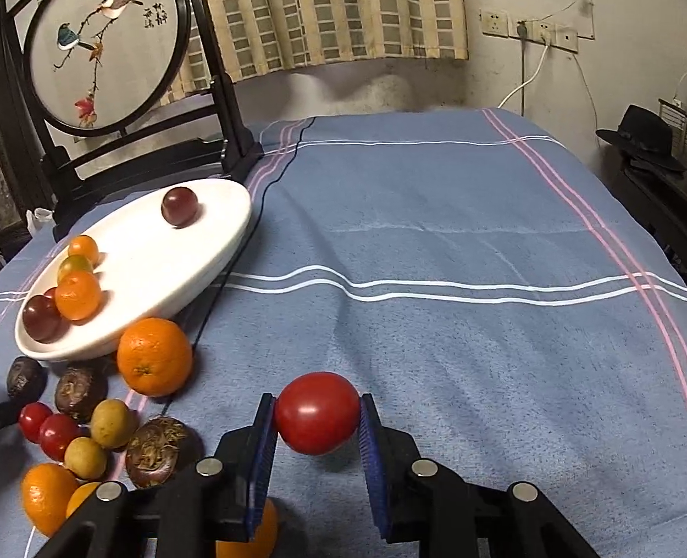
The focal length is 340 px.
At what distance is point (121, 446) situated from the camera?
0.467ft

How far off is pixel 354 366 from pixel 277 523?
88 millimetres

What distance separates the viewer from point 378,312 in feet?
0.666

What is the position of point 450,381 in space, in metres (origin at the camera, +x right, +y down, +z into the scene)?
(0.055, 0.050, 0.159)

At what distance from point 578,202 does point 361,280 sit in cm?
23.6

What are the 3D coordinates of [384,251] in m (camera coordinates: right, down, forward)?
(0.030, -0.021, 0.251)

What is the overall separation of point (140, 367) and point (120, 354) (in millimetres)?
17

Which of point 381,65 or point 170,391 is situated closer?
point 170,391

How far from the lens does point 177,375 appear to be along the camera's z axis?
16.2cm

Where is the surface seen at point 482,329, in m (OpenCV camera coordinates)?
(0.080, 0.027, 0.182)

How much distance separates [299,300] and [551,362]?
6.15 inches

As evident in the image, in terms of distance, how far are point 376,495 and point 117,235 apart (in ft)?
1.280

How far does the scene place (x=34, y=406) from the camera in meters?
0.140

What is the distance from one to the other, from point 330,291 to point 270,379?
6.8cm

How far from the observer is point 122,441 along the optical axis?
14.0 centimetres

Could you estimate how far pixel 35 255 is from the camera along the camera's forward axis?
37.9 centimetres

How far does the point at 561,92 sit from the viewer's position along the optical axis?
809mm

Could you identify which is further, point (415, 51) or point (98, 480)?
point (415, 51)

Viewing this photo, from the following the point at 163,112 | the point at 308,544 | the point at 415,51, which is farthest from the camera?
the point at 163,112

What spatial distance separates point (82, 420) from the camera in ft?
0.502

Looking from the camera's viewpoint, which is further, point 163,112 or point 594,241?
point 163,112

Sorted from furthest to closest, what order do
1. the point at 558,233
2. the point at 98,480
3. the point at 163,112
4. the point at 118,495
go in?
the point at 163,112 → the point at 558,233 → the point at 98,480 → the point at 118,495

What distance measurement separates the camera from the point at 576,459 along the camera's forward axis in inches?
4.36
